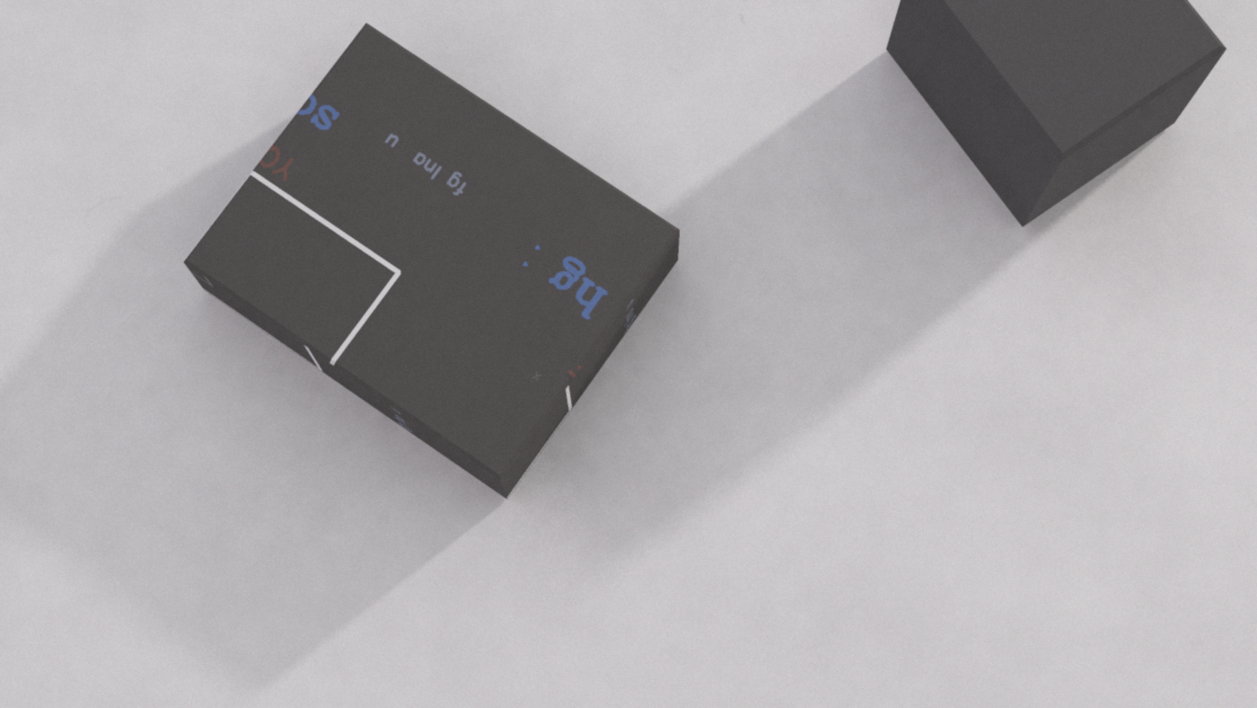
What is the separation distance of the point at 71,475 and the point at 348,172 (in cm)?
9.7

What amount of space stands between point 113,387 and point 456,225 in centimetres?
9.2

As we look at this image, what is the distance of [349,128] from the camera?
50.0 centimetres

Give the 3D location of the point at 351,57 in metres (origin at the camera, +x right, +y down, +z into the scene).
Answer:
(-0.064, -0.068, 0.504)

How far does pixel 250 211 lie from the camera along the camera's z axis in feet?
1.627

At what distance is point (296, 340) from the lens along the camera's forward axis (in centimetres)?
49.1

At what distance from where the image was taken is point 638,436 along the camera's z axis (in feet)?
1.675

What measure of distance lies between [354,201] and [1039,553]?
176mm

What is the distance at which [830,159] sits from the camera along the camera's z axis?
52.6cm

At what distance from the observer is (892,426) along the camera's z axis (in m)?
0.511

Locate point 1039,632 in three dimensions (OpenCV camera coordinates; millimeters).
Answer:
(94, 64, 499)

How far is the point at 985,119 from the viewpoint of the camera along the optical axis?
1.637 ft

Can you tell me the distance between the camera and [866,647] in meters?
0.499

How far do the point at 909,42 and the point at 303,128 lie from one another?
0.467 ft

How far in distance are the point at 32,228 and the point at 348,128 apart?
0.085 metres

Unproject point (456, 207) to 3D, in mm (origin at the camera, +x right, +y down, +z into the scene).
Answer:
(-39, -33, 496)

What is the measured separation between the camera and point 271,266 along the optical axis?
49.3cm
